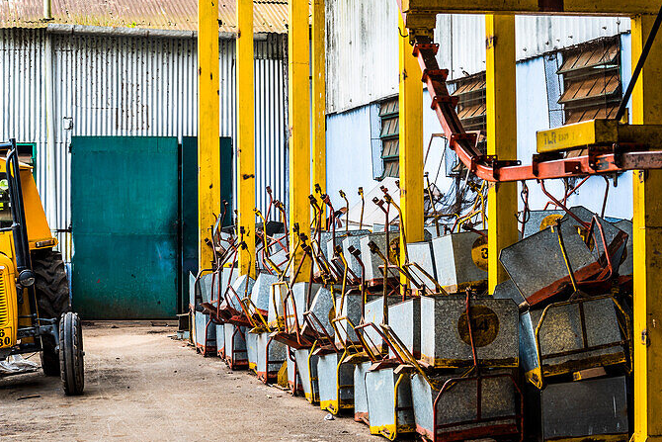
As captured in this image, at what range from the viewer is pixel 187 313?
17.0m

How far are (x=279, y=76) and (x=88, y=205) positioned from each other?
5554 mm

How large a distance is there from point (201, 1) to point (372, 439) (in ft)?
31.0

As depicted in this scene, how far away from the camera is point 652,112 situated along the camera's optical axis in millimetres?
6237

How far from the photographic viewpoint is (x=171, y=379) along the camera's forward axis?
38.5 ft

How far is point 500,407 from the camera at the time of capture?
7.40m

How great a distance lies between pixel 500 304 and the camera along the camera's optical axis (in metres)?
7.37

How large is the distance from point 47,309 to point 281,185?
11.2 metres

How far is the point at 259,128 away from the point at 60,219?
484 centimetres

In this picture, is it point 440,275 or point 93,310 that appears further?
point 93,310

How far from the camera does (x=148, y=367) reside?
12844mm

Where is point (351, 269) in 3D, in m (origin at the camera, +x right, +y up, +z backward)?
(0.19, -0.46, -9.68)

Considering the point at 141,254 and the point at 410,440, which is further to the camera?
the point at 141,254

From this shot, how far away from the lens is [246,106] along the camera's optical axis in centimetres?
1336

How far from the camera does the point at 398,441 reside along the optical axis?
25.5 feet

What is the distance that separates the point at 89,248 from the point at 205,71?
18.2ft

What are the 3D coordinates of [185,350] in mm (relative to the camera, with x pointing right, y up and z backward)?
(-2169, -1926, -14819)

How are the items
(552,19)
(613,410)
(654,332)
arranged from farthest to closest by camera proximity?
1. (552,19)
2. (613,410)
3. (654,332)

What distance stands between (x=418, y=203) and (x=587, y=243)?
1.83 meters

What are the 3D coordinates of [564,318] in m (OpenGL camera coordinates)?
(1.63, -0.68, -7.16)

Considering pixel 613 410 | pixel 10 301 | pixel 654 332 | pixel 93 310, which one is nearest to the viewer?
pixel 654 332

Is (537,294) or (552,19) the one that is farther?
(552,19)

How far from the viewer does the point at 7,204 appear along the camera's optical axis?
11.5 meters
